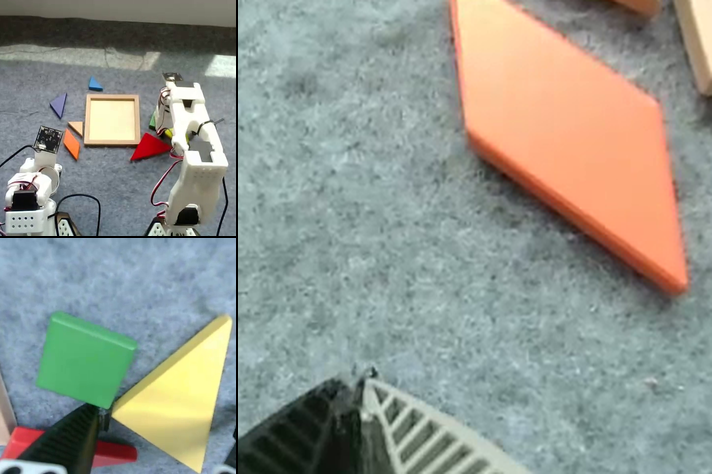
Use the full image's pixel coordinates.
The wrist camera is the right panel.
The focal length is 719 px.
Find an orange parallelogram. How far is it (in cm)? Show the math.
Position in the image: (569, 141)
Endpoints: (523, 187), (610, 68)
Size in the image = √((610 − 523)² + (187 − 68)²) = 147 px
True size ≈ 2.6 cm
Distance = focal length × true size ÷ size in the image = 719 × 2.6 ÷ 147 = 12.7 cm
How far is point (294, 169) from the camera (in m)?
0.148
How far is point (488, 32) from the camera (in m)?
0.135
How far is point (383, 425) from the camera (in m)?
0.115
